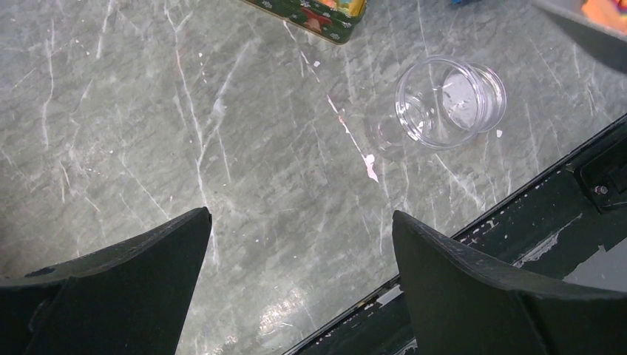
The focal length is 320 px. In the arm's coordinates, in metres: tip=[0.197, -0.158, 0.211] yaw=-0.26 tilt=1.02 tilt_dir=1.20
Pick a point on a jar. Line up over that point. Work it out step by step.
Jar: at (449, 103)
Going straight down, the gripper lands at: (273, 217)
Offset right in the picture ≈ 0.210 m
Offset up in the picture ≈ 0.142 m
Picture right, in the arm's axes = (cos(yaw), sin(yaw)) = (cos(-0.26), sin(-0.26)) = (0.966, -0.257)
Picture up, in the arm's axes = (-sin(yaw), cos(yaw)) = (0.257, 0.966)
Move = offset right × picture right + offset up × picture up = 0.210 × (0.966, -0.257) + 0.142 × (0.257, 0.966) = (0.239, 0.083) m
Goal = tip + move = (0.197, -0.158) + (0.239, 0.083) = (0.436, -0.075) m
Length of the move = √(0.239² + 0.083²) = 0.253 m
Lined up to begin with (within 0.02 m)? 0.253 ≥ 0.02, so no
